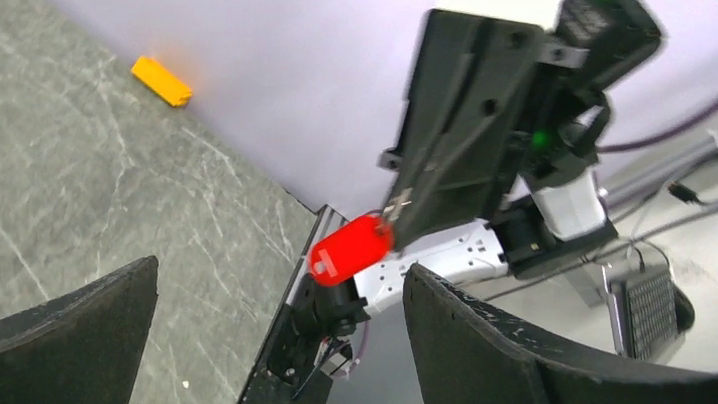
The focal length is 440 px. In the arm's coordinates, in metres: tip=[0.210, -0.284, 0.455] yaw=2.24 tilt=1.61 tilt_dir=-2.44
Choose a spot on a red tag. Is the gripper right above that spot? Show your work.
Red tag: pixel (355, 247)
Where the gripper would land: below the picture
Offset right in the picture ≈ 0.044 m
Offset up in the picture ≈ 0.034 m
Picture right, in the arm's axes = (cos(yaw), sin(yaw)) = (cos(2.24), sin(2.24)) = (-0.620, 0.784)
Picture up, in the arm's axes = (-sin(yaw), cos(yaw)) = (-0.784, -0.620)
Move = offset right · picture right + offset up · picture up = 0.044 · (-0.620, 0.784) + 0.034 · (-0.784, -0.620) = (-0.054, 0.013) m
Target = tip + move = (0.210, -0.284) + (-0.054, 0.013) = (0.156, -0.271) m
Distance to move = √((-0.054)² + 0.013²) = 0.056 m
Lined up (within 0.02 m)? 0.056 ≥ 0.02, so no
